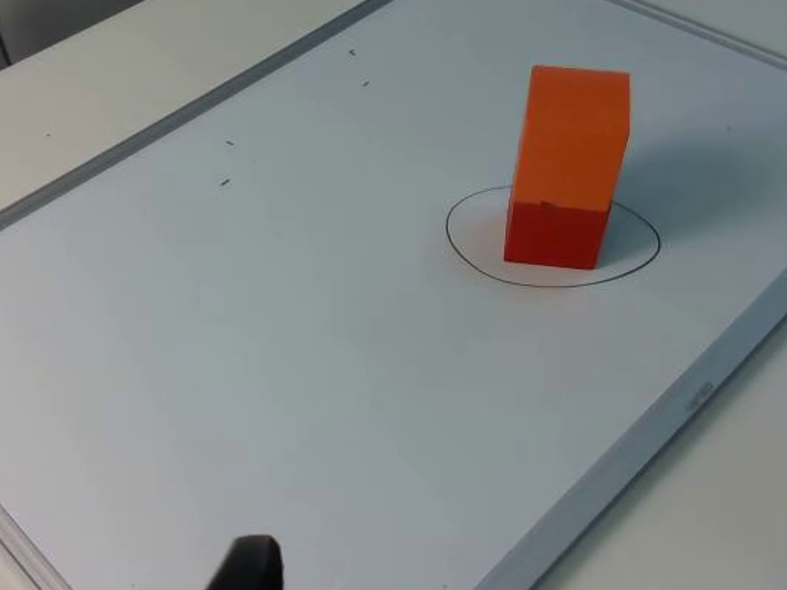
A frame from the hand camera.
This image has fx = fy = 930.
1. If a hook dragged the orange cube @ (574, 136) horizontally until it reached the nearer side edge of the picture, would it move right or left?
right
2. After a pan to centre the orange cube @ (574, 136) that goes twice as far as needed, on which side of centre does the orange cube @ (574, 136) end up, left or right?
left
